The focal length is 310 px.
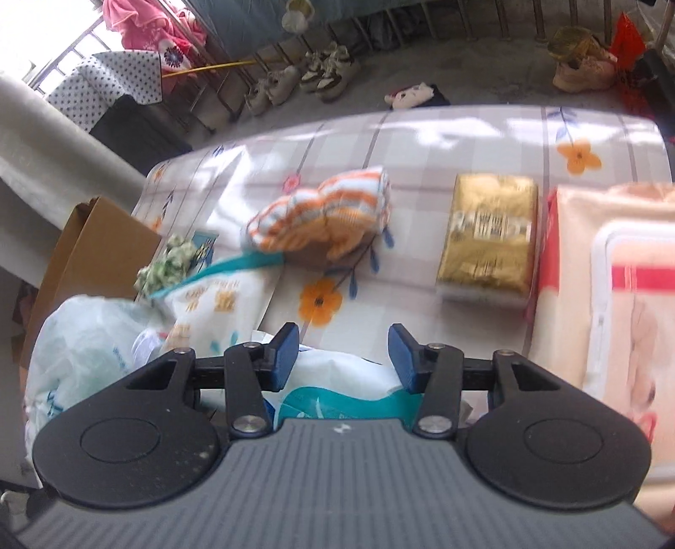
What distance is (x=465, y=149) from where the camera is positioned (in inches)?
8.38

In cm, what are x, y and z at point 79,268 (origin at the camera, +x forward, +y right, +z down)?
(28.3, -32.4, 0.8)

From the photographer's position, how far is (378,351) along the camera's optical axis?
7.29 inches

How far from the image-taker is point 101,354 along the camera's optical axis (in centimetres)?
20.4

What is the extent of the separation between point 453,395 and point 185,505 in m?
0.061

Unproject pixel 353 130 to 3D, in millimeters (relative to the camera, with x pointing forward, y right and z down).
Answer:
(276, 8, -123)

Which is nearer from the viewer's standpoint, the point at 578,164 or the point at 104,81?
the point at 578,164

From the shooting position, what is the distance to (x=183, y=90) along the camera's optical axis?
148.3 centimetres

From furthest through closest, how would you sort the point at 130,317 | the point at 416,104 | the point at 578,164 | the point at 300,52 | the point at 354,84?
1. the point at 300,52
2. the point at 354,84
3. the point at 416,104
4. the point at 130,317
5. the point at 578,164

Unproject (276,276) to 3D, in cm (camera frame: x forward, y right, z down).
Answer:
(23.4, -5.2, 1.1)

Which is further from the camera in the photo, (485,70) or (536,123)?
(485,70)

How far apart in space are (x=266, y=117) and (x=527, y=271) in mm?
1351

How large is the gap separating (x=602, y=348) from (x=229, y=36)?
1.694m

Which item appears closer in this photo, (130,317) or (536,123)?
(536,123)

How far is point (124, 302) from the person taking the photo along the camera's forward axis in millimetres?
285

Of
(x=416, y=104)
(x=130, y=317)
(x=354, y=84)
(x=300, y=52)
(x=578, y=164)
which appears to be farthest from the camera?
(x=300, y=52)

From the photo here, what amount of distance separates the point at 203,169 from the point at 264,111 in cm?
105.5

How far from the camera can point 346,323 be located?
20.2 centimetres

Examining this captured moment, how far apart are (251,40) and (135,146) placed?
726mm

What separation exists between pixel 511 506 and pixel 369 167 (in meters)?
0.243

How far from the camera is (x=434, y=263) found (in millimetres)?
191

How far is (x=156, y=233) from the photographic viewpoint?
39.0 cm

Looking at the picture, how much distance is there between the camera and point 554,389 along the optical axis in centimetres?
6.5
